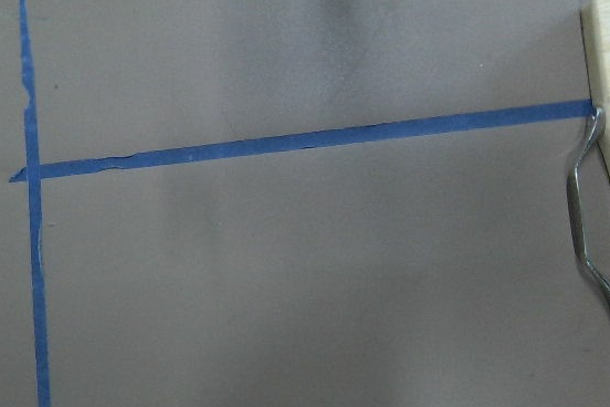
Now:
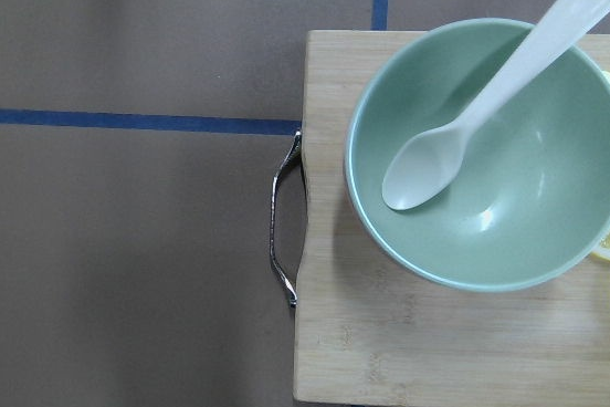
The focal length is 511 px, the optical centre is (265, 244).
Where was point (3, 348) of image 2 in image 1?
[274, 400]
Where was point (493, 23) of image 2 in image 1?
out of view
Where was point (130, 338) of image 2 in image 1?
[419, 374]
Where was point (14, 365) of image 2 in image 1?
out of view
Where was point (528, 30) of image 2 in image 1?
out of view
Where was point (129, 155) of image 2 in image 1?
[389, 168]
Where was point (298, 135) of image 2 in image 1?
[601, 112]
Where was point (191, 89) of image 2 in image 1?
[450, 84]
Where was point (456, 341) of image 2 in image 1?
out of view
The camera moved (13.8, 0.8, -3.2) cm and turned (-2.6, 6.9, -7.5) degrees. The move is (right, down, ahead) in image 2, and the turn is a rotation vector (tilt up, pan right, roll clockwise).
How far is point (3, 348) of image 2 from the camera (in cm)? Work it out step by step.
In image 1: (274, 400)
Lens distortion: small
Without the rotation = (274, 400) rotated by (2.6, -6.9, 7.5) degrees = (194, 372)
Parallax in x = 194 - 3 = 191 px
Pixels from centre = 194 - 265 = -71 px
Depth = (focal length × move right - pixels from centre × move ahead) / parallax = (511 × 13.8 - (-71) × (-3.2)) / 191 = (7051.8 - 227.2) / 191 = 6824.6 / 191 = 35.7 cm
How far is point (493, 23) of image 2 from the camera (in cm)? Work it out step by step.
In image 1: out of view, so can't triangulate
Estimated depth ≈ 25.7 cm
